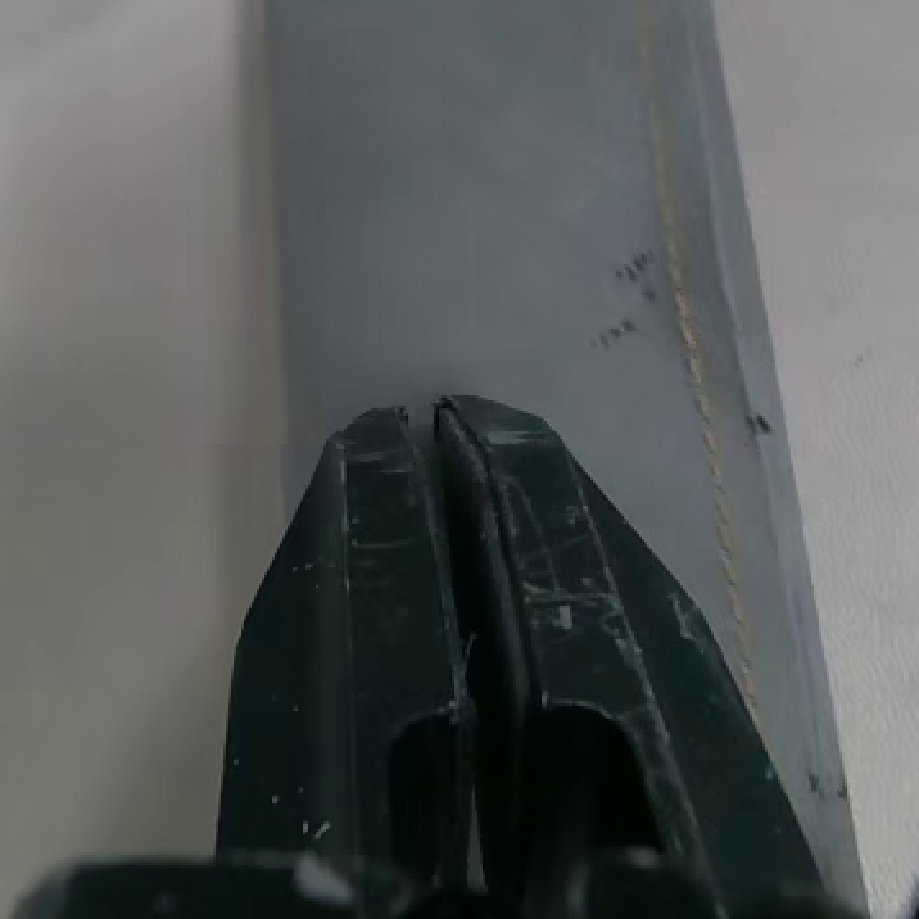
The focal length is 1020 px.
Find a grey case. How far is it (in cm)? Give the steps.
Position in the image: (512, 211)
Edge pixels: (287, 405), (763, 323)
Size in pixels = sqrt((763 - 287)**2 + (405 - 323)**2) = 483 px
True size ~ 5.2 cm
Depth = focal length * true size / size in pixels = 1020 * 5.2 / 483 = 11.0 cm
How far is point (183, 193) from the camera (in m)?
0.15
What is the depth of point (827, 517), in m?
0.11
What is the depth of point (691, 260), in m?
0.11
